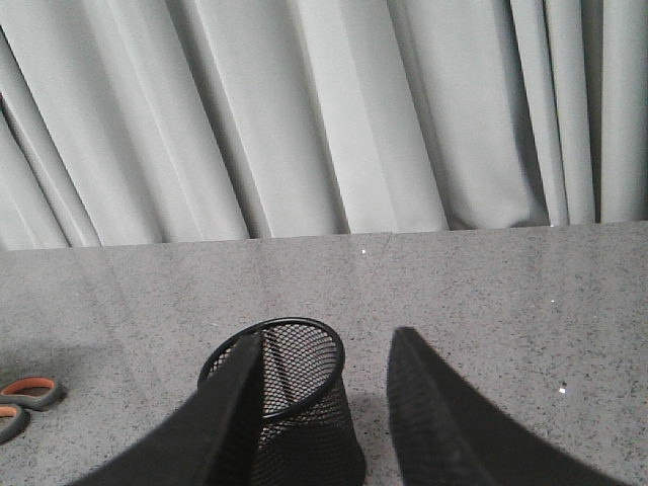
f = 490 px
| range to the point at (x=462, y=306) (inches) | 18.6 |
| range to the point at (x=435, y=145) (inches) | 24.7 |
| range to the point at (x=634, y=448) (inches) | 12.1 |
